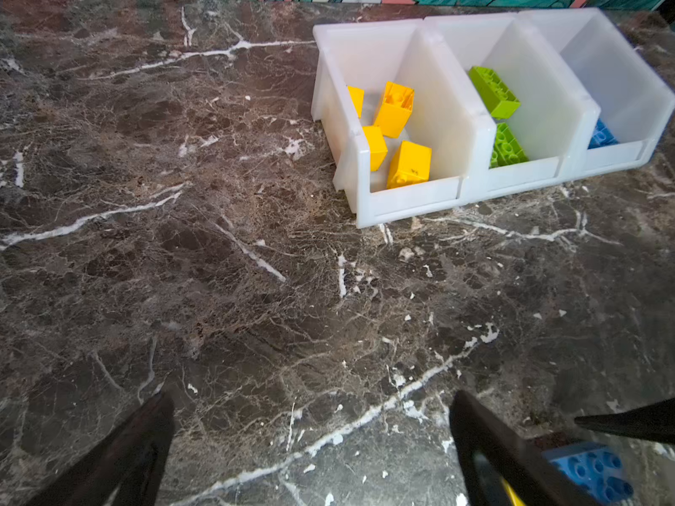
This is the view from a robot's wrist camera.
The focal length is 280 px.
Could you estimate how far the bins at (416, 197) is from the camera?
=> 271mm
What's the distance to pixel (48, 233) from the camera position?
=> 226mm
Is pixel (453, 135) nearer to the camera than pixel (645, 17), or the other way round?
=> Pixel (453, 135)
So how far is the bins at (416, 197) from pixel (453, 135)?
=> 69mm
